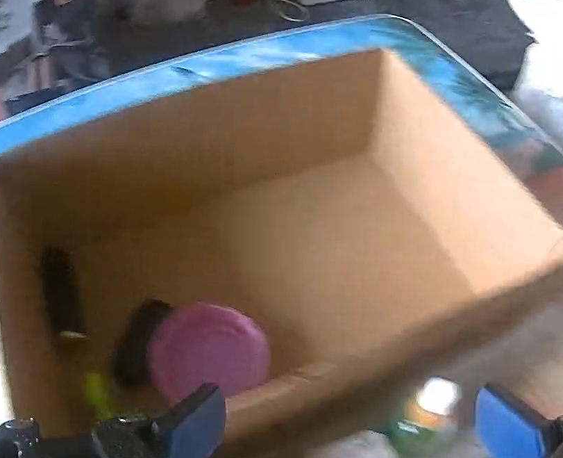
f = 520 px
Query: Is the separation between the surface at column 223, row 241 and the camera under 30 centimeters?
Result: no
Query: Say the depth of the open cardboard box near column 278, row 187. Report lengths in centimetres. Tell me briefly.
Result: It's about 44.9 centimeters away.
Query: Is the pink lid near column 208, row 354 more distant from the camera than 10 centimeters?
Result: yes
